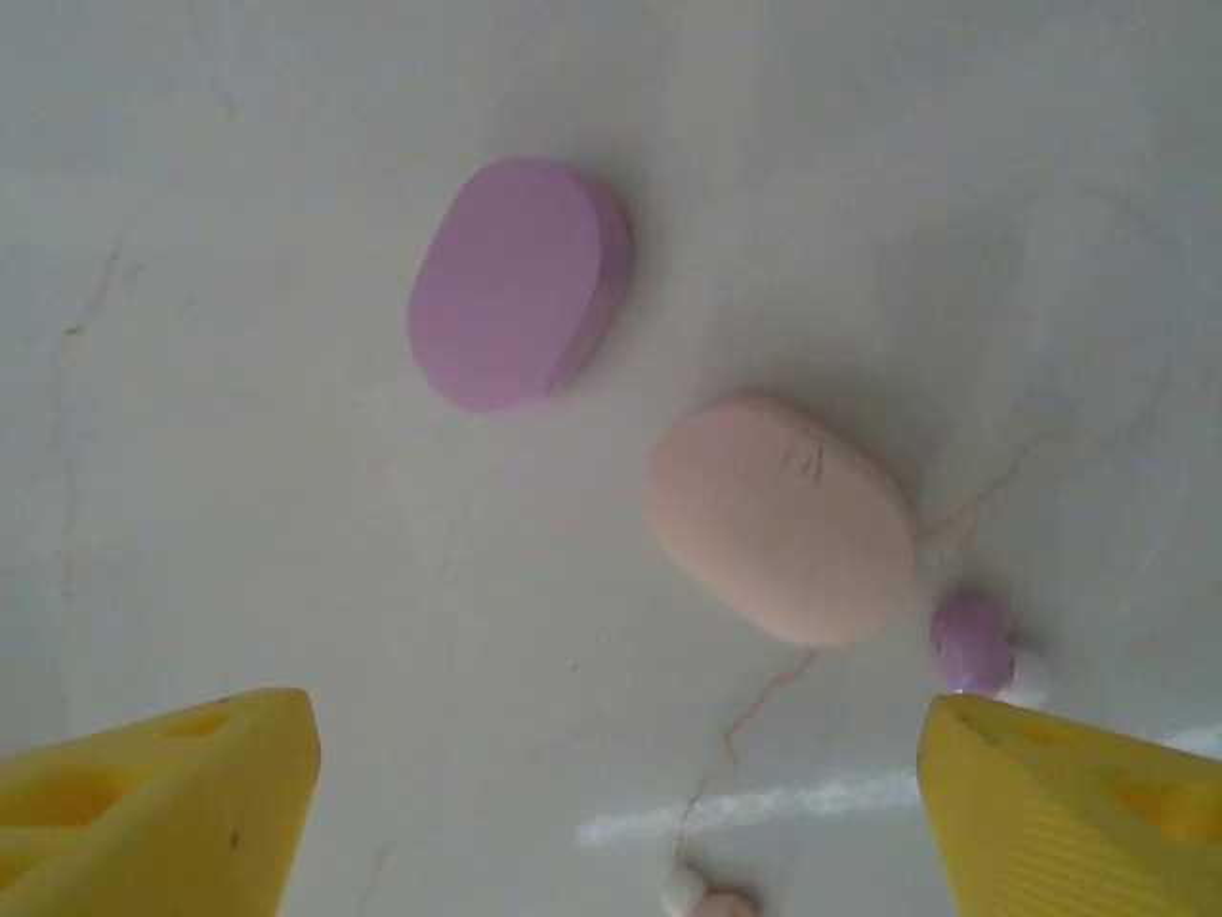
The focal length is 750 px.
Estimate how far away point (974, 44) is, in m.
0.14
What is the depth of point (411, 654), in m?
0.23
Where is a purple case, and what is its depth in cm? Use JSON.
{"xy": [520, 285], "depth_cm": 16.1}
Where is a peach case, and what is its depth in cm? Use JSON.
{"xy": [781, 518], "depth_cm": 15.0}
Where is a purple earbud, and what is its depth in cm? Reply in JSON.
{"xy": [972, 644], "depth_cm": 15.9}
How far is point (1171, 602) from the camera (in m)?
0.15
